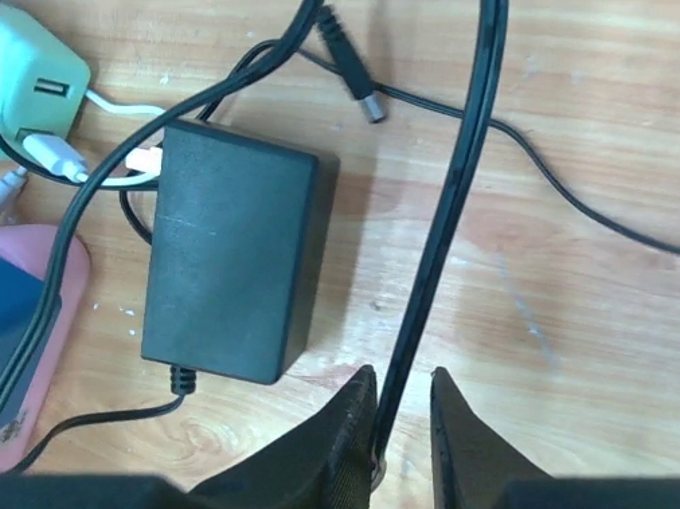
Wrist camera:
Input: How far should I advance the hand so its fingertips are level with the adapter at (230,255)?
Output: 0.036 metres
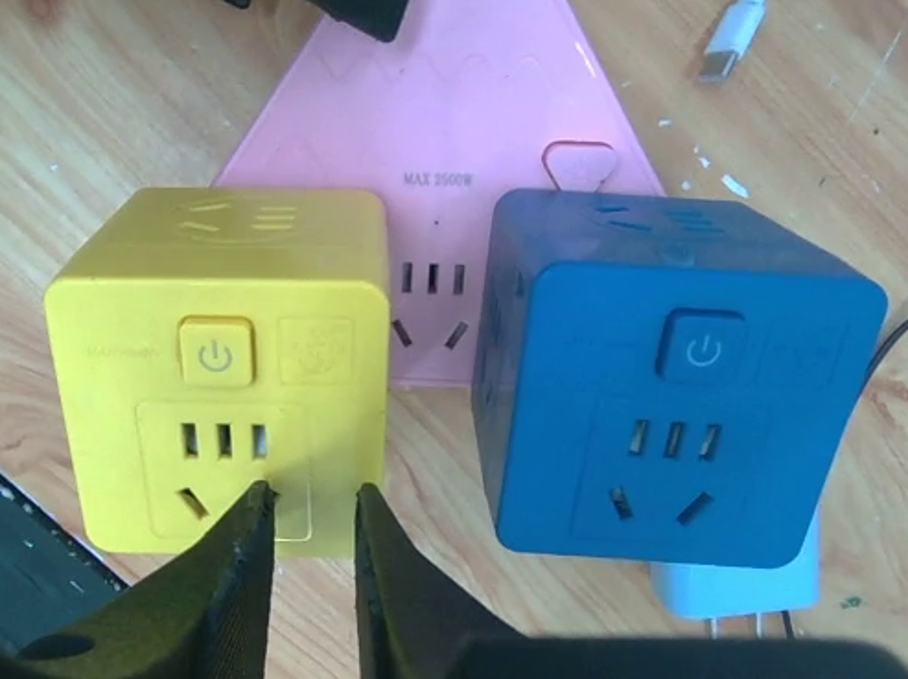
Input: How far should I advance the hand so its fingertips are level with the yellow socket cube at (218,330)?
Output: 0.012 metres
